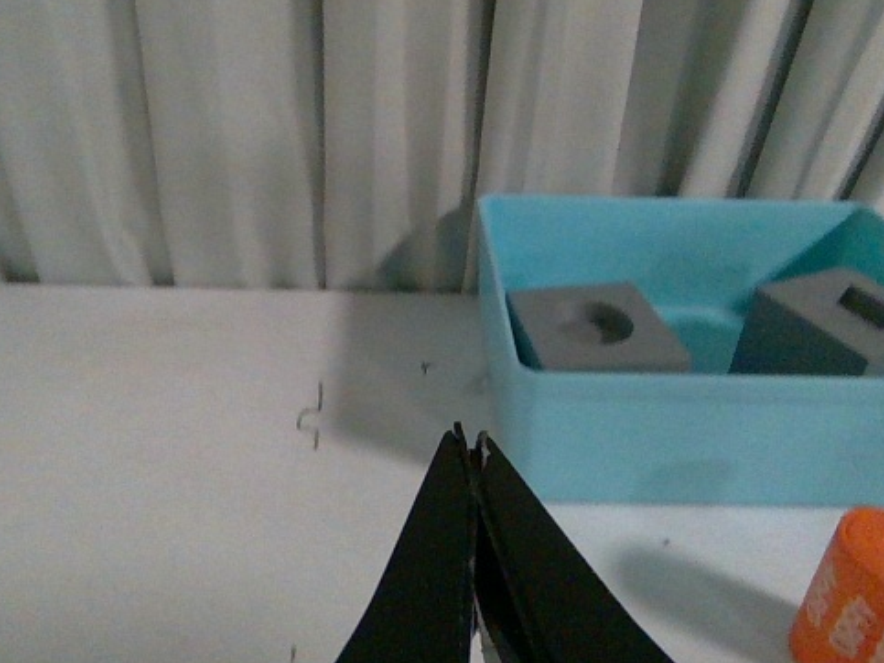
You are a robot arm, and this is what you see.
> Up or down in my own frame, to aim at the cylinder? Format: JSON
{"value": "down"}
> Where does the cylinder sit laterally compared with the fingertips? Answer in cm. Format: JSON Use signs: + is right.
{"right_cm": 20.3}
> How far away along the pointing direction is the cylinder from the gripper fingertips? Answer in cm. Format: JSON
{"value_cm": 12.3}
